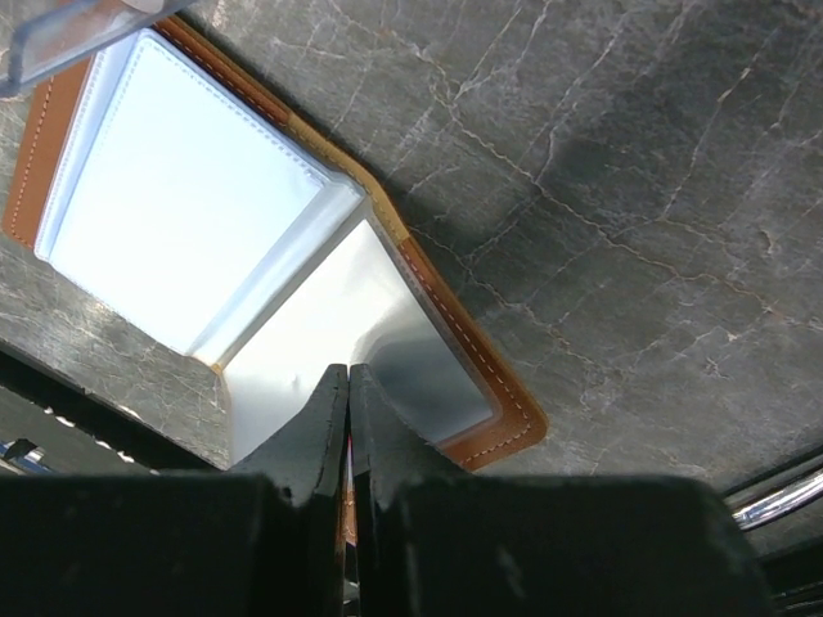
If the wallet at (x=192, y=205) is towed to the left on screen, is it being pulled toward the metal handle at (x=801, y=482)? Return JSON.

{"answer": "no"}

Is this statement false or true: the wallet at (x=192, y=205) is not to the right of the metal handle at (x=801, y=482)? Return JSON.

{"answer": "true"}

